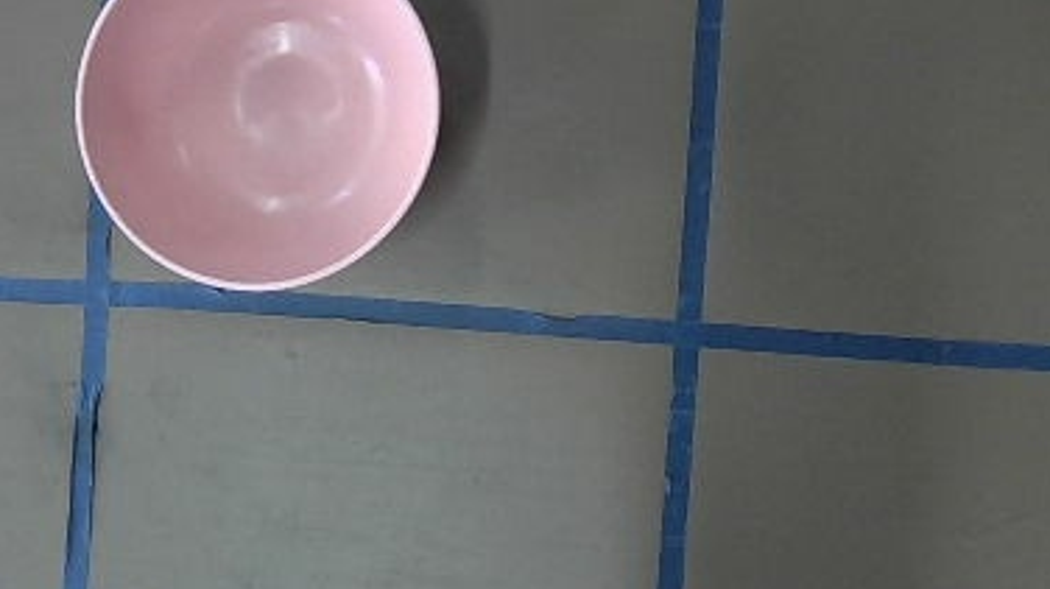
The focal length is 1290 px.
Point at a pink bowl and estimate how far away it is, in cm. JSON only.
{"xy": [258, 90], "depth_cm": 52.1}
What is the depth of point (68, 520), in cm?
53.5
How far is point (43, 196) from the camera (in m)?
0.54
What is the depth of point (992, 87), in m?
0.50
